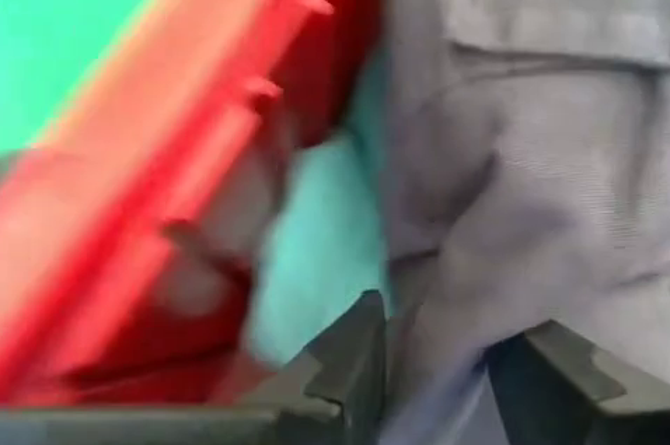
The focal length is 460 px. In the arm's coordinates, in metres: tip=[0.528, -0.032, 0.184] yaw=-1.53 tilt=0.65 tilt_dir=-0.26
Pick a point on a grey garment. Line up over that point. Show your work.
Grey garment: pixel (446, 300)
Spot straight below the gripper: (432, 322)
Gap right in the image ≈ -0.004 m
Gap up in the image ≈ 0.002 m
Image right, in the arm's axes = (cos(yaw), sin(yaw)) = (cos(-1.53), sin(-1.53)) = (0.041, -0.999)
Image up, in the arm's axes = (-sin(yaw), cos(yaw)) = (0.999, 0.041)
Move = gap right * image right + gap up * image up = -0.004 * (0.041, -0.999) + 0.002 * (0.999, 0.041) = (0.002, 0.004) m
New position = tip + move = (0.528, -0.032) + (0.002, 0.004) = (0.530, -0.028) m
Length of the move = sqrt(0.002^2 + 0.004^2) = 0.004 m
Lined up already (within 0.02 m)? 0.004 < 0.02, so yes
